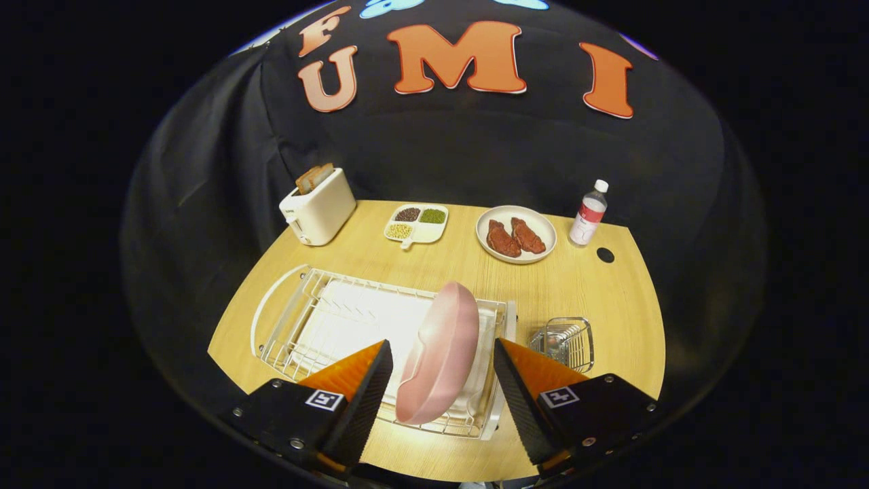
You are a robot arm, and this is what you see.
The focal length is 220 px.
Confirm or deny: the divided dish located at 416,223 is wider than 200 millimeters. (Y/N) N
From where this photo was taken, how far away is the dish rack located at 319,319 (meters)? 0.379 meters
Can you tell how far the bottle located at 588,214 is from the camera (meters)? 0.388 meters
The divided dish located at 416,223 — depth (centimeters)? 54.0 centimeters
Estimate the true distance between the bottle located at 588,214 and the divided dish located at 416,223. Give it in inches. 15.7 inches
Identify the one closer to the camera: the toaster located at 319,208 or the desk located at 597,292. the desk
